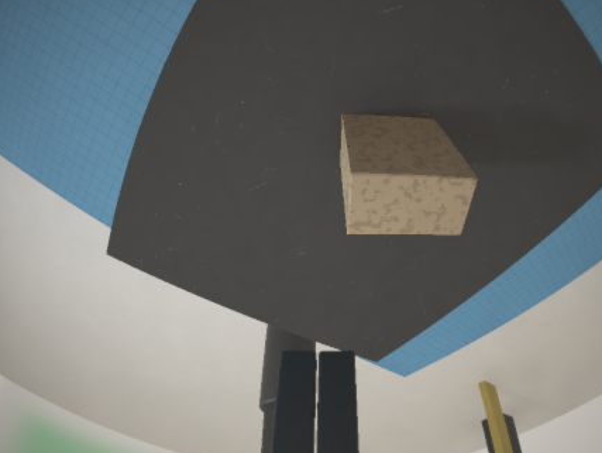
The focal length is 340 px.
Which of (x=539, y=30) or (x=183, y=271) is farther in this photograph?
(x=183, y=271)

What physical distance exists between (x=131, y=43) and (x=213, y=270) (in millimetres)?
208

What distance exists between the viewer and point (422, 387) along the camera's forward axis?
2012 millimetres

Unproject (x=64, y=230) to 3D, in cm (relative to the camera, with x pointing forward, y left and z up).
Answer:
(126.2, 104.5, 0.6)

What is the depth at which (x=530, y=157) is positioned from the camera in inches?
8.69

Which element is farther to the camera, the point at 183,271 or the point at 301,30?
the point at 183,271

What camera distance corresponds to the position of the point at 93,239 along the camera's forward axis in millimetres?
1286

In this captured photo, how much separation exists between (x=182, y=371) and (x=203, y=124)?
212.2 cm

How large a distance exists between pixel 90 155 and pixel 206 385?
2.21 metres

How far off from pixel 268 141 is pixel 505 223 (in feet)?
0.69

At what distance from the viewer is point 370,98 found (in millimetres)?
208

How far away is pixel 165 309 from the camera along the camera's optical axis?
1.56 metres

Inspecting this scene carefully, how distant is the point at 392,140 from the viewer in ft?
0.60

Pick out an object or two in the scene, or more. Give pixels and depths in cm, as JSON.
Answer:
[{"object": "box", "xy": [402, 177], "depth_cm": 15.2}]

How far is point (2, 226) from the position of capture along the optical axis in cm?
125.8

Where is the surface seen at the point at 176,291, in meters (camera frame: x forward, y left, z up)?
(1.463, 0.566, -0.283)

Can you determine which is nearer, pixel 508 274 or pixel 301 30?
pixel 301 30

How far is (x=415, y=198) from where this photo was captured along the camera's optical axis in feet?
0.52
